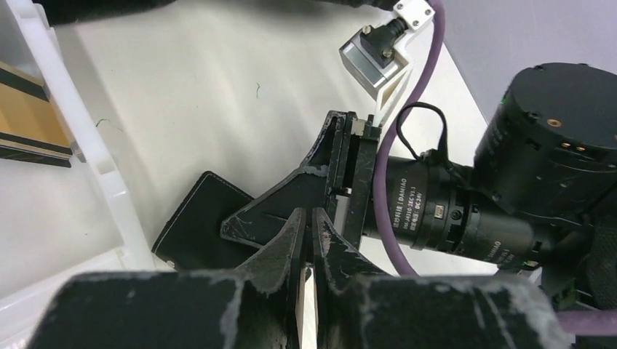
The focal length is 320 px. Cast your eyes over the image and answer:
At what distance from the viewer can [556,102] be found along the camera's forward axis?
128 millimetres

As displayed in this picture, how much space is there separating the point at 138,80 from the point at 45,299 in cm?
16.8

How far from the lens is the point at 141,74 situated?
25.4 cm

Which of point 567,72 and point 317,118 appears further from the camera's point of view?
point 317,118

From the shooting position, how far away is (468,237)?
175 millimetres

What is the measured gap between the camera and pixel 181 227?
223 millimetres

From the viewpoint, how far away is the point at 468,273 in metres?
0.374

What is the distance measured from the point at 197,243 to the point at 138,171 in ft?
0.229

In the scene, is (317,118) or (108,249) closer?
(108,249)

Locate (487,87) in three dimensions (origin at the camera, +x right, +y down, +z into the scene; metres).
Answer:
(0.305, -0.154, 0.546)

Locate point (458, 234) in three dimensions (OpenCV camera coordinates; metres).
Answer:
(0.083, 0.034, 0.179)

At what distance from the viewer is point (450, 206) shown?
0.177 m

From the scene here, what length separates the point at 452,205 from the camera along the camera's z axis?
177 millimetres

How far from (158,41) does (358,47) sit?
7.09 inches

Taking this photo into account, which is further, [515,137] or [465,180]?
[465,180]

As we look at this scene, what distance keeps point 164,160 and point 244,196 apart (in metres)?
0.067

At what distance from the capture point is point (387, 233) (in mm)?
167

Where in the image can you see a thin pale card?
[305,291]
